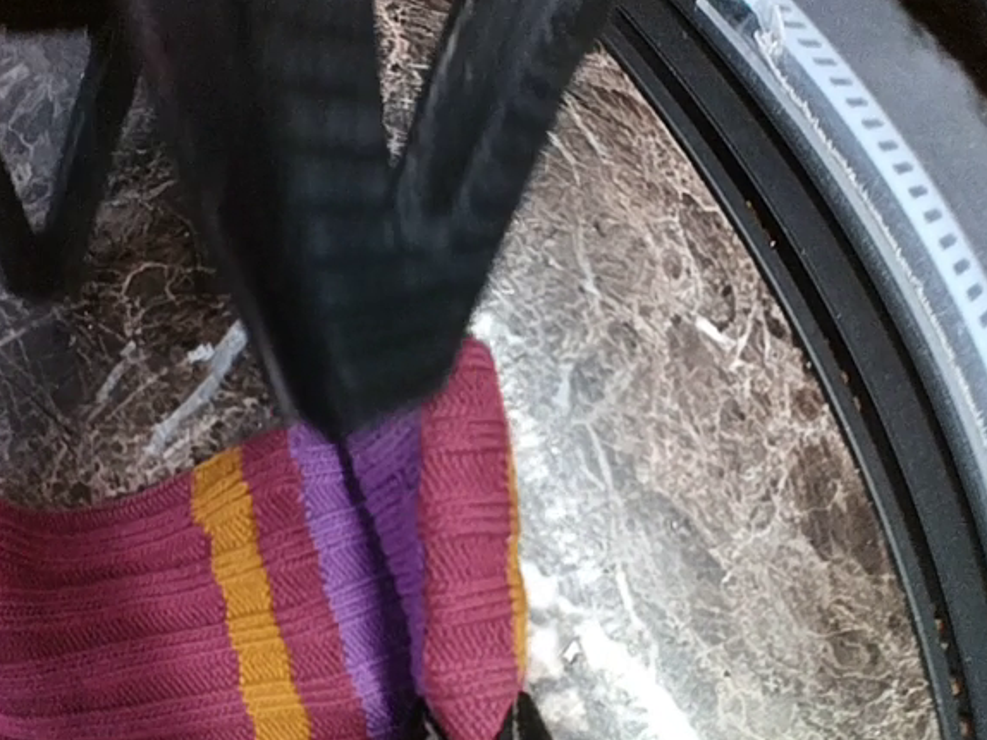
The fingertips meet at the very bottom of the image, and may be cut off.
Q: Shift needed to aim at the striped cloth at (x=198, y=644), excluding any forward motion? Roughly is fine. Spell it out.
A: Forty-seven millimetres left, then fifteen millimetres up.
